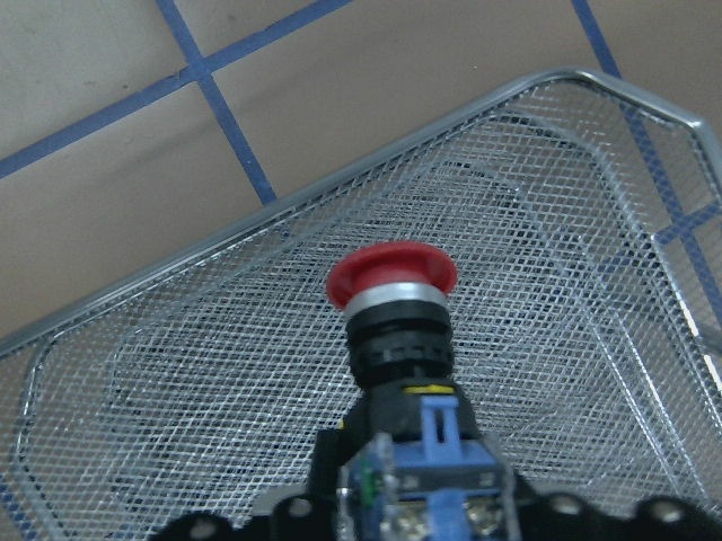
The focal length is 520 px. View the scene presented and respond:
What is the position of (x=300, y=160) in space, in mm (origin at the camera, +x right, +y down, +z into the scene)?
(-39, -71, 334)

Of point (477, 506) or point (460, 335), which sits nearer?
point (477, 506)

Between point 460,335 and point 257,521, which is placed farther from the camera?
point 460,335

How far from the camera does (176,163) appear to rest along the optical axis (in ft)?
1.07

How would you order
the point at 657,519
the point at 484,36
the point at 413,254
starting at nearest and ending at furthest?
the point at 657,519
the point at 413,254
the point at 484,36

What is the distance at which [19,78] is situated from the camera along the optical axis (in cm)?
31.7

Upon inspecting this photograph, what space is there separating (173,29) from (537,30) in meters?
0.23

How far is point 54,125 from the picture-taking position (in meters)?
0.32

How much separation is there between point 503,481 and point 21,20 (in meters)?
0.37

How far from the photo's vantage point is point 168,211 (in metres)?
0.33

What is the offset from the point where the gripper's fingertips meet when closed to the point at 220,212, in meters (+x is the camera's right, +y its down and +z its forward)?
(-0.102, -0.096, 0.171)

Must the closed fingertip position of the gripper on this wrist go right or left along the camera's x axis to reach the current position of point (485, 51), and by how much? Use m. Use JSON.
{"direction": "right", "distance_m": 0.067}

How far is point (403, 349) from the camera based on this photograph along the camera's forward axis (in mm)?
152

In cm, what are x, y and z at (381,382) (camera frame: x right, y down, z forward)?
(0.6, 3.2, 15.0)

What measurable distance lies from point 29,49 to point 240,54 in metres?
0.13

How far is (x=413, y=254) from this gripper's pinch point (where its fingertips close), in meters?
0.07

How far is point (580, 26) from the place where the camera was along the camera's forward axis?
34.3cm

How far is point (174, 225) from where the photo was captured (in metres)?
0.33

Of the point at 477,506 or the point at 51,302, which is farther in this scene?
the point at 51,302

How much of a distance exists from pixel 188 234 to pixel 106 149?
2.84 inches

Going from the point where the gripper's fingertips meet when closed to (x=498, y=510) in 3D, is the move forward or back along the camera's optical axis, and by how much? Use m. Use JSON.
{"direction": "back", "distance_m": 0.036}

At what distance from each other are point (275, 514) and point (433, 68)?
29.4 centimetres

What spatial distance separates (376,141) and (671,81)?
0.20 meters

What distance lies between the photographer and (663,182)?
1.161ft

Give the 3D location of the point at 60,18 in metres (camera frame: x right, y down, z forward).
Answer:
(-0.184, -0.155, 0.317)

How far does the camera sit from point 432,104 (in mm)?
338

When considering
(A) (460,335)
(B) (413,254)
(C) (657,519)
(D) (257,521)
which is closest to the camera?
(C) (657,519)
